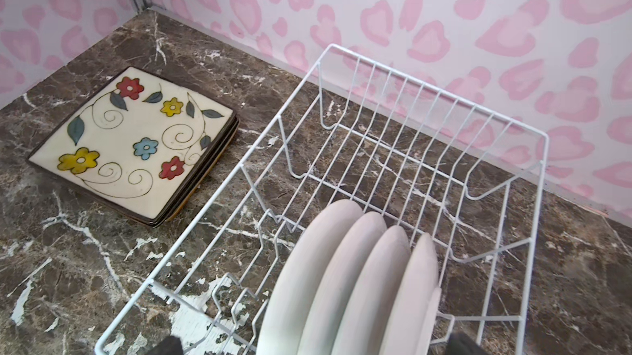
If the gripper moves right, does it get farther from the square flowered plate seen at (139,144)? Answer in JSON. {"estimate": true}
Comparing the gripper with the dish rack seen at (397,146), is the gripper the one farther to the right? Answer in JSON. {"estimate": false}
